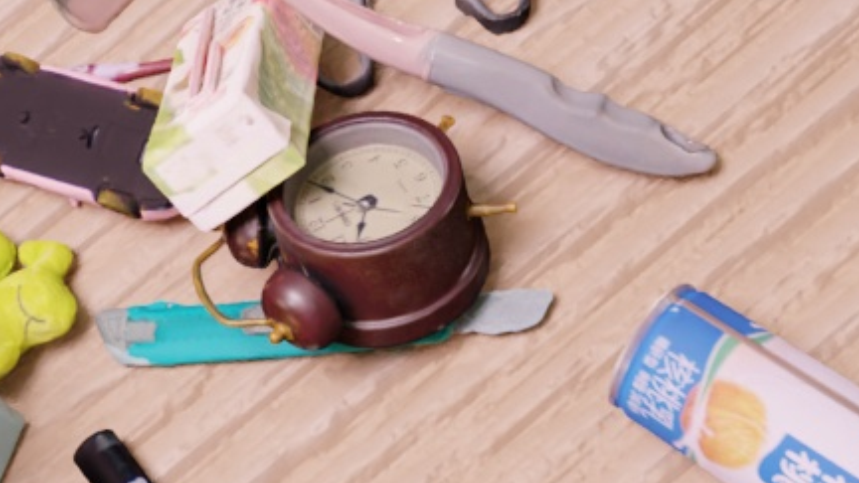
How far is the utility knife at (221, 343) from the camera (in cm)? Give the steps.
Edge pixels: (100, 337), (544, 320)
Physical size across the line of sight ~ 17.5 cm
Size in the image = sqrt((544 - 100)**2 + (337 - 320)**2) = 444 px
Focal length ~ 1820 px
Distance from the camera = focal length * physical size / size in the image = 1820 * 17.5 / 444 = 71.7 cm
